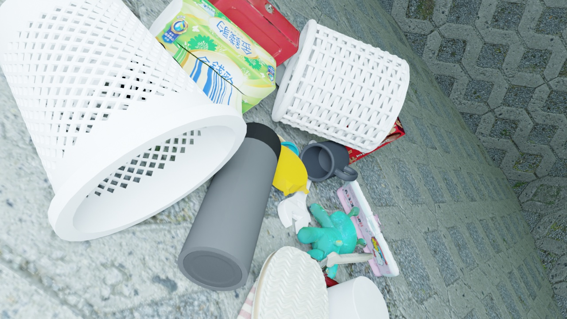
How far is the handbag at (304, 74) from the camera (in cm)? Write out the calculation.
Opposite edges: (307, 31), (279, 120)
Actual size parallel to the image plane ≈ 19.5 cm
Size in the image = sqrt((307 - 279)^2 + (120 - 31)^2) = 93 px
Focal length ≈ 410 px
Distance = focal length * actual size / size in the image = 410 * 19.5 / 93 = 86.0 cm
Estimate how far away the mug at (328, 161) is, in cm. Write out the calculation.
Opposite edges: (300, 158), (349, 158)
Actual size parallel to the image plane ≈ 9.3 cm
Size in the image = 349 - 300 = 49 px
Distance = focal length * actual size / size in the image = 410 * 9.3 / 49 = 77.8 cm
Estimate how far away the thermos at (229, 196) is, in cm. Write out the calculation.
Opposite edges: (268, 126), (203, 287)
Actual size parallel to the image plane ≈ 23.5 cm
Size in the image = sqrt((268 - 203)^2 + (287 - 126)^2) = 174 px
Distance = focal length * actual size / size in the image = 410 * 23.5 / 174 = 55.4 cm
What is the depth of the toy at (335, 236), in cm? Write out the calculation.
Opposite edges: (333, 212), (333, 278)
Actual size parallel to the image plane ≈ 11.2 cm
Size in the image = 278 - 212 = 66 px
Distance = focal length * actual size / size in the image = 410 * 11.2 / 66 = 69.6 cm
